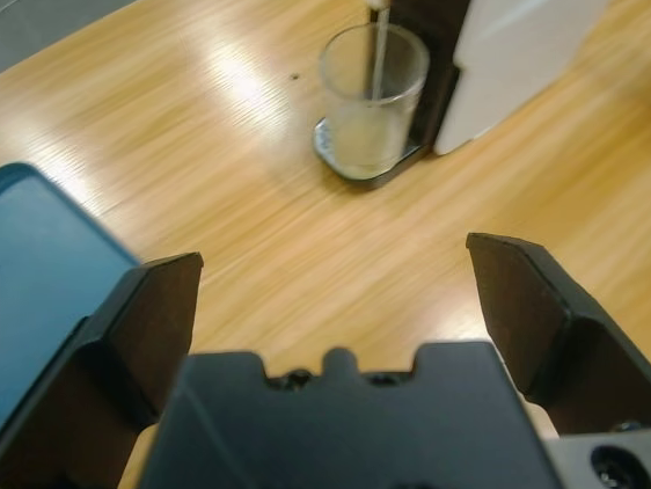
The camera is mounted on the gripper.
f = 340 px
1. What's the 3D distance the tray at (20, 290) to point (441, 53) (cm)?
~38.8 centimetres
2. What's the 3D distance point (289, 188) to point (631, 245) (cm)?
~31.3 centimetres
3. What's the 3D distance point (535, 388) to point (539, 319) (cm)?
~1.8 centimetres
4. What's the 3D distance point (494, 326) to point (134, 223) (cm)?
~32.4 centimetres
5. is the camera less than 20 centimetres away from the tray at (20, 290)
(yes/no)
no
6. how far away is point (539, 319) from the camera in this shot
Report lengths in cm.
~7.9 centimetres
